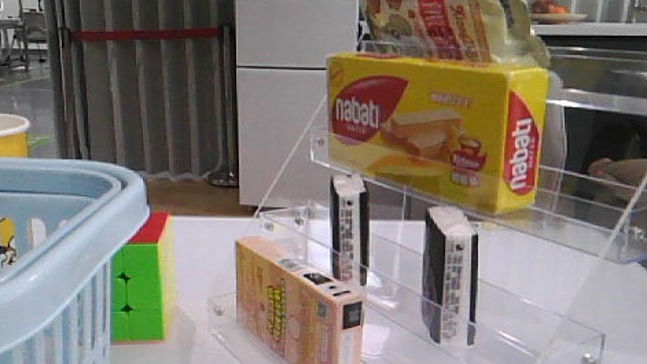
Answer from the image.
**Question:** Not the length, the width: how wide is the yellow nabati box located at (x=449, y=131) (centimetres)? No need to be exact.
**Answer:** 9

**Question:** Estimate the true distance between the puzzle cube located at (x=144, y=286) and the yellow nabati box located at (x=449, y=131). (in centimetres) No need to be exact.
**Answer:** 28

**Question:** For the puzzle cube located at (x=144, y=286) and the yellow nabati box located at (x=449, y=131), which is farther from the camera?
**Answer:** puzzle cube

